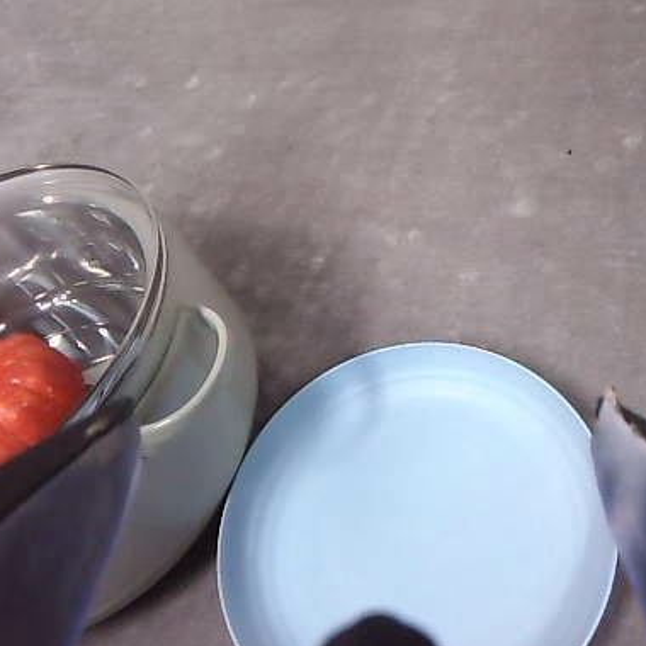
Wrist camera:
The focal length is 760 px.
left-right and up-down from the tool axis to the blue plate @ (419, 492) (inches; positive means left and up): -1, -7
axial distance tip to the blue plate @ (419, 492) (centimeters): 22
